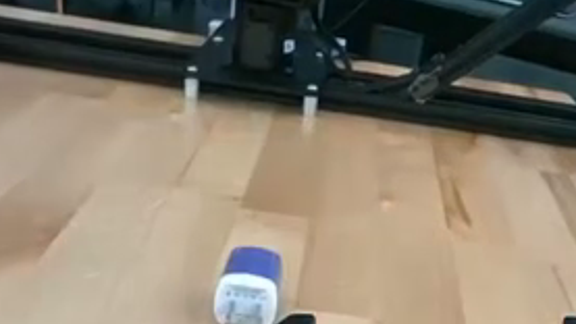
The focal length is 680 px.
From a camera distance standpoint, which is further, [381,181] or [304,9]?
[304,9]

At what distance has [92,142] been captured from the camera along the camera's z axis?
52.9 cm

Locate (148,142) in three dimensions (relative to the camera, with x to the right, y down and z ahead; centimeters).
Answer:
(-10.5, -1.4, 54.0)

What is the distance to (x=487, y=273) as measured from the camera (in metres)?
0.414

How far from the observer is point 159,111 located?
60.0 cm

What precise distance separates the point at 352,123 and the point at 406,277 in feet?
0.818

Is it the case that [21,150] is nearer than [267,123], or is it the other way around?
[21,150]

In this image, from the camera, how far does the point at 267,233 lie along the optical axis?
433mm

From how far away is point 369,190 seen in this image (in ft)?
1.652

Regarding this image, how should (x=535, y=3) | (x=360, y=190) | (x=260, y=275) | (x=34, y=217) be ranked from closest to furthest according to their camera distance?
(x=260, y=275) < (x=34, y=217) < (x=360, y=190) < (x=535, y=3)

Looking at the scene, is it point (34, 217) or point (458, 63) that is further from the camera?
point (458, 63)

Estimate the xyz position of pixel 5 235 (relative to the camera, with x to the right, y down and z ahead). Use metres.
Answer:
(-0.160, 0.043, 0.406)

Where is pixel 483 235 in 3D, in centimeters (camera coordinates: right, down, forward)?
(13.8, 5.2, 46.0)

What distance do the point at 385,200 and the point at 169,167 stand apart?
159mm

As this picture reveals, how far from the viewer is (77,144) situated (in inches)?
20.72

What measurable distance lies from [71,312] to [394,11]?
704 millimetres

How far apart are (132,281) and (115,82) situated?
1.042 feet

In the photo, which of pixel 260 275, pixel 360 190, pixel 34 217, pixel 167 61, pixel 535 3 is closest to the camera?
pixel 260 275

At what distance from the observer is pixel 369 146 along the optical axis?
0.584 meters

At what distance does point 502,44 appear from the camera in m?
0.598

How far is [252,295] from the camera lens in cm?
33.4

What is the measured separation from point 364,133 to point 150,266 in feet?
0.909

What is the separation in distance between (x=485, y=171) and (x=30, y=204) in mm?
349
